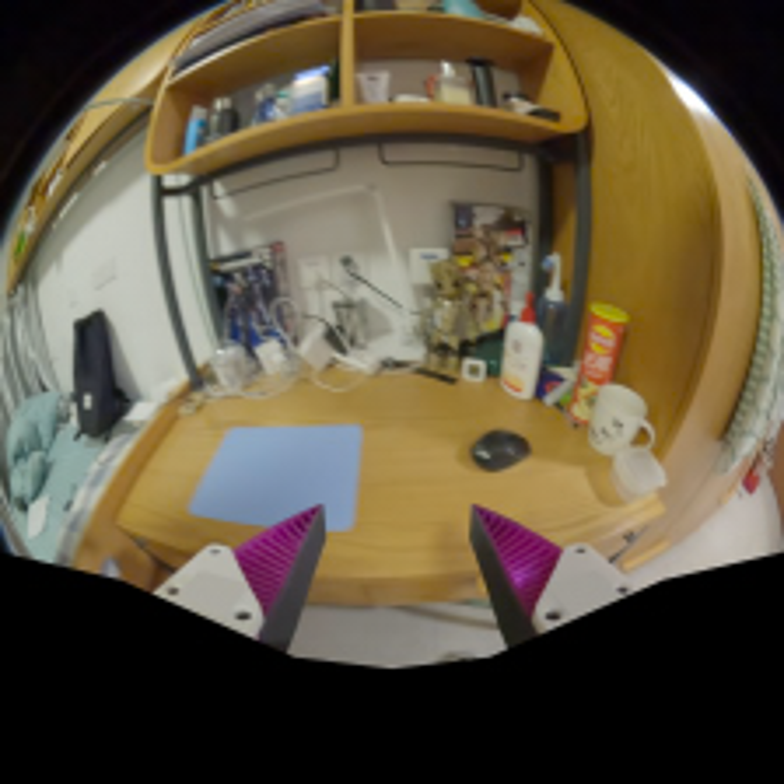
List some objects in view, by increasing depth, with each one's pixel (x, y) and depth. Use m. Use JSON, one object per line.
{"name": "translucent plastic cup", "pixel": [635, 470], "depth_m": 0.329}
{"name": "white mug", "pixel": [617, 414], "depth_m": 0.363}
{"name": "red chip canister", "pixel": [607, 327], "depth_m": 0.382}
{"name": "black computer mouse", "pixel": [502, 449], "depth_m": 0.421}
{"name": "blue mouse pad", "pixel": [257, 474], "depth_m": 0.442}
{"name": "white bottle", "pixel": [523, 344], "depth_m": 0.508}
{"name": "blue bottle", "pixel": [551, 316], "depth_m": 0.587}
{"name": "small white box", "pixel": [474, 369], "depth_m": 0.626}
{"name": "white power strip", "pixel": [362, 362], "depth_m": 0.661}

